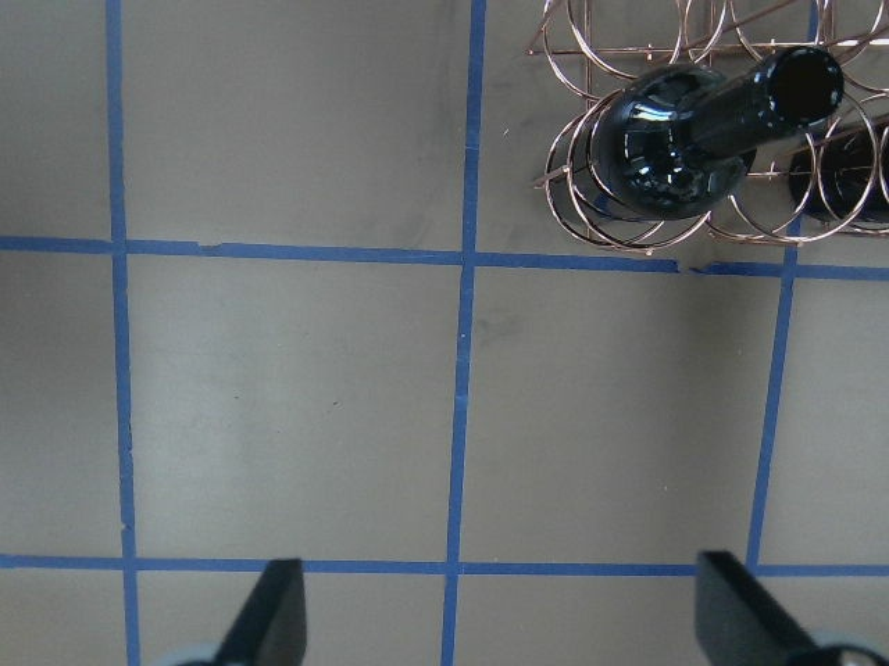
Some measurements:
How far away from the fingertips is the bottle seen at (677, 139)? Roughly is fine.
around 8 in
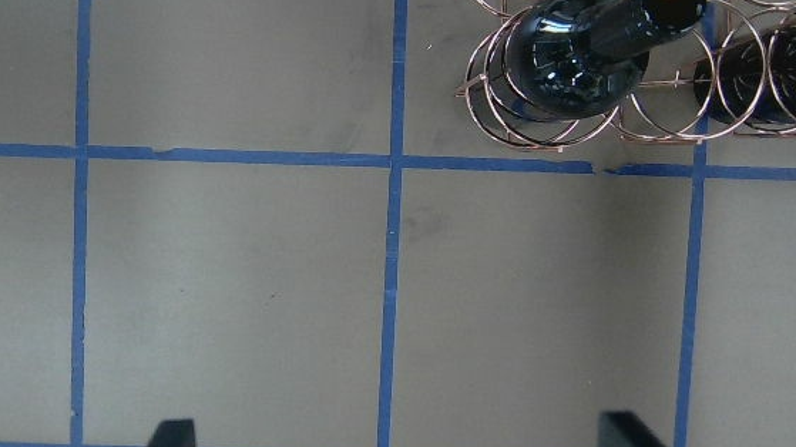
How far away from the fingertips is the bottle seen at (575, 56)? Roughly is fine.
around 9 in
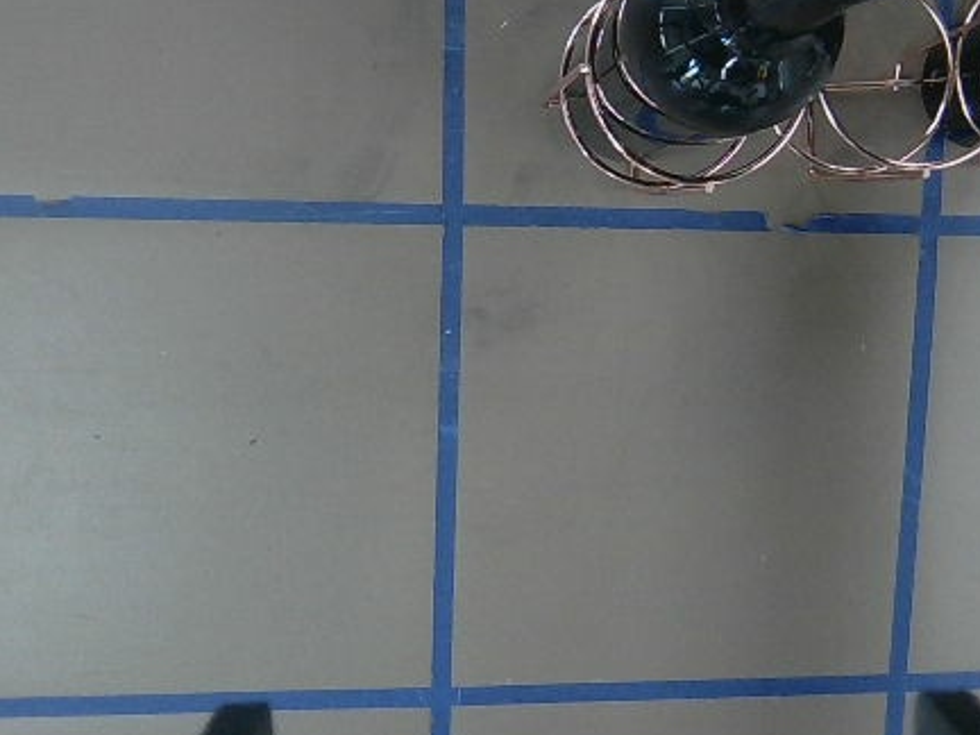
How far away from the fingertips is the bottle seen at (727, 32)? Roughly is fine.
around 9 in
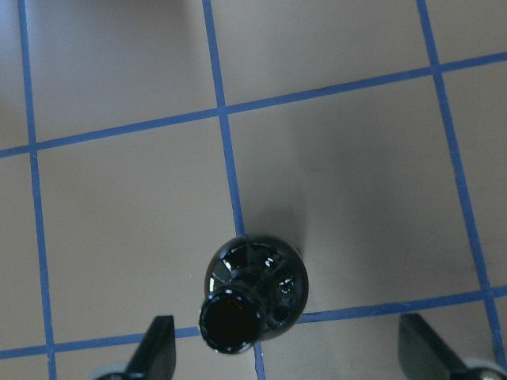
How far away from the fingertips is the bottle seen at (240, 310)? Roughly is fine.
around 1 in
